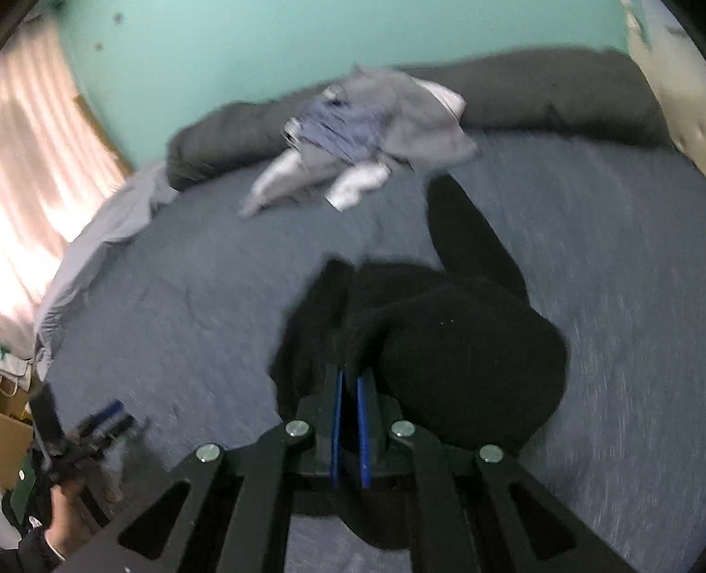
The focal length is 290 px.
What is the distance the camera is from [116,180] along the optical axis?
4.354 ft

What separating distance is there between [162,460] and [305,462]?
384mm

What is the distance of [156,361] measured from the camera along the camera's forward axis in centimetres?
39.9

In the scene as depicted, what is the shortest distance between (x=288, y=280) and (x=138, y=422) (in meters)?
0.352

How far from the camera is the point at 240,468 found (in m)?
0.062

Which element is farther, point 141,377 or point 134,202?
point 134,202

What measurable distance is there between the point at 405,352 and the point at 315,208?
49.5 centimetres

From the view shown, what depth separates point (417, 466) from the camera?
0.201 ft

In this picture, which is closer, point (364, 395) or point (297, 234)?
point (364, 395)

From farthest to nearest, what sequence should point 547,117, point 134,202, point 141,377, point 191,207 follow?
point 134,202
point 191,207
point 547,117
point 141,377

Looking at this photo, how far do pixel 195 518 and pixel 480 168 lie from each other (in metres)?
0.644

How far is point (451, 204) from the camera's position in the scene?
0.399 meters

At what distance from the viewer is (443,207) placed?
15.82 inches

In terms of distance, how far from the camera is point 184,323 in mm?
442

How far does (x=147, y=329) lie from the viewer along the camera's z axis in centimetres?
46.8

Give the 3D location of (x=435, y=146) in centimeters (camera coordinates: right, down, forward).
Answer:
(19.0, -32.4, 58.0)

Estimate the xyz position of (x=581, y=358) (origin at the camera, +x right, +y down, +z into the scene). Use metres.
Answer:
(0.248, 0.073, 0.228)

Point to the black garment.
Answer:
[441, 335]
